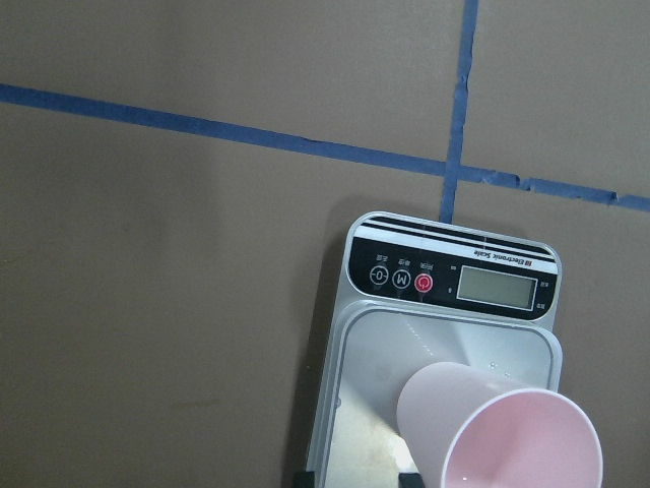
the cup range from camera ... 26.0 centimeters
